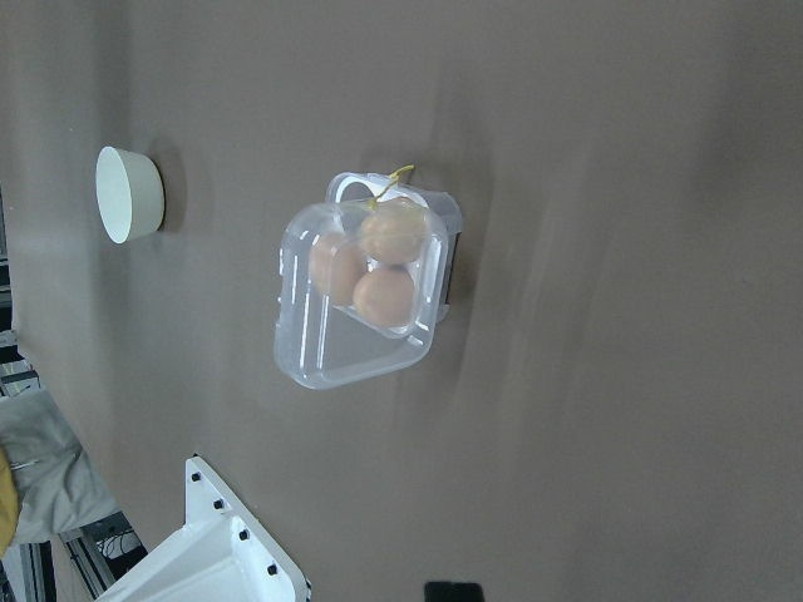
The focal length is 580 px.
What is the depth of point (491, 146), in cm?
35.9
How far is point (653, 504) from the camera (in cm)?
31.7
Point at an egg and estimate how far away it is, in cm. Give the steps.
Position in the image: (385, 289)
Endpoints: (384, 266), (384, 326)
Apparent size = 326 − 266 = 60 px
True size ≈ 3.4 cm
Depth = focal length × true size / apparent size = 580 × 3.4 / 60 = 32.9 cm
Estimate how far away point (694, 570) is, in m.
0.305
